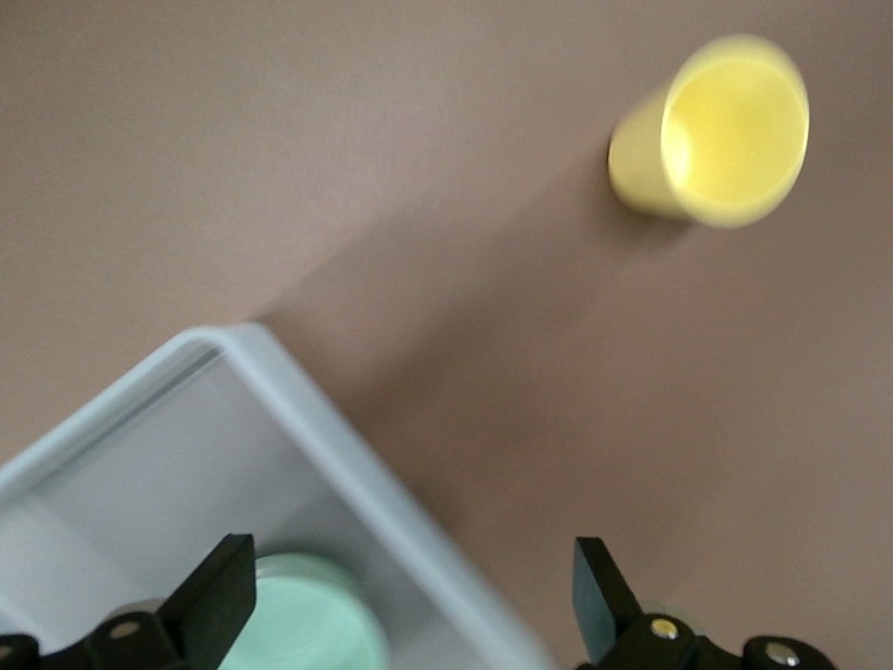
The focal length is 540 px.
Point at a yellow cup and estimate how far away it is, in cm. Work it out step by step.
Position in the image: (720, 134)
Opposite edges: (665, 85), (776, 207)
Size in the image = √((776 - 665)² + (207 - 85)²) = 165 px
True size ≈ 8.2 cm
Depth = focal length × true size / size in the image = 540 × 8.2 / 165 = 26.8 cm
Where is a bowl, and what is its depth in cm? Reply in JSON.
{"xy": [299, 621], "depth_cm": 33.2}
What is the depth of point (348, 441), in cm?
31.7
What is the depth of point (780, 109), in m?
0.259
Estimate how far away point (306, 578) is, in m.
0.328
